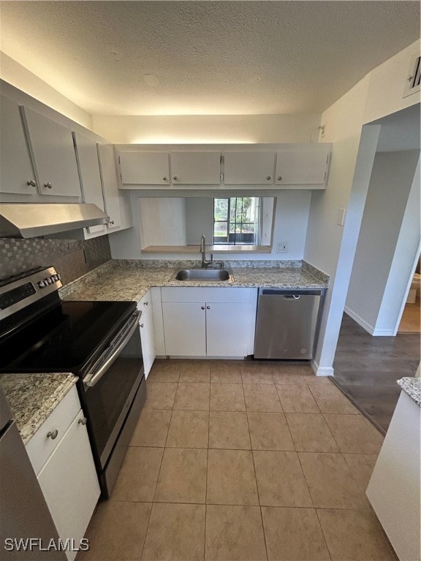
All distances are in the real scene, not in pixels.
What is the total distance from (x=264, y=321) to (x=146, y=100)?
89.8 inches

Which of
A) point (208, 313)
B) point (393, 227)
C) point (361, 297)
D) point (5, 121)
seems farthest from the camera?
point (361, 297)

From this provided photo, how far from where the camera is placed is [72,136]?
1488 millimetres

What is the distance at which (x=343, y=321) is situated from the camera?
330 centimetres

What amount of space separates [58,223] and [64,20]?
964 mm

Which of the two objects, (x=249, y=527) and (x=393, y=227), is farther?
(x=393, y=227)

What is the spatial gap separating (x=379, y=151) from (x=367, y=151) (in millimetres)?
1358

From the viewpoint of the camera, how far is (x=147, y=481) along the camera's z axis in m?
1.40

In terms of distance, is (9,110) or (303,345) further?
(303,345)

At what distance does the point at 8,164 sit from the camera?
1052 millimetres

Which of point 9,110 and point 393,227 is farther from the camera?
point 393,227

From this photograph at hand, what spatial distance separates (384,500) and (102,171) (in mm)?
2812

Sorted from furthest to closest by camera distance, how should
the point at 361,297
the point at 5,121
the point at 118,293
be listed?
the point at 361,297 > the point at 118,293 > the point at 5,121

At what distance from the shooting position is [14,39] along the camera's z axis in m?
1.18

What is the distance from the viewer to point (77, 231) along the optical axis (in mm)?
1590

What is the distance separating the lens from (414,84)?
1227 mm

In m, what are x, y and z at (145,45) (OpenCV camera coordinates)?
(-0.36, -1.32, 1.24)

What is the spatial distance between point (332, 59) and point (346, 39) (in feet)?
0.60

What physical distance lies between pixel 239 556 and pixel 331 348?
1.69 metres

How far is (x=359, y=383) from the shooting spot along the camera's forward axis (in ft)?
7.15

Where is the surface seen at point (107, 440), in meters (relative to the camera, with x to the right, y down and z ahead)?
(-0.59, 0.91, 1.26)

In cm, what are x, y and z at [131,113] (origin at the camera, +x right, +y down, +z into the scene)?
(-78, -165, 219)

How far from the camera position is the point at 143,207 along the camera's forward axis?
271 centimetres
